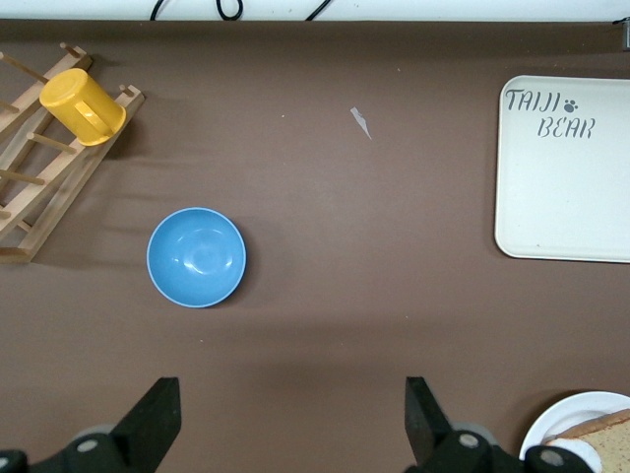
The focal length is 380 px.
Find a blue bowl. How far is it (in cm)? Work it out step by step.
Position in the image: (195, 251)
Edges: (161, 222), (231, 292)
Span in pixels = sqrt((231 - 161)**2 + (292 - 222)**2) = 99 px
Actual span ~ 13.4 cm
Depth = focal length * actual span / span in pixels = 380 * 13.4 / 99 = 51.4 cm
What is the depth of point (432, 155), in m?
0.56
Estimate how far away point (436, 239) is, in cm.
55.4
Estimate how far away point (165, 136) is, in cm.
56.6
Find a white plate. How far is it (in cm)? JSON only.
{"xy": [585, 406], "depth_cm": 52.0}
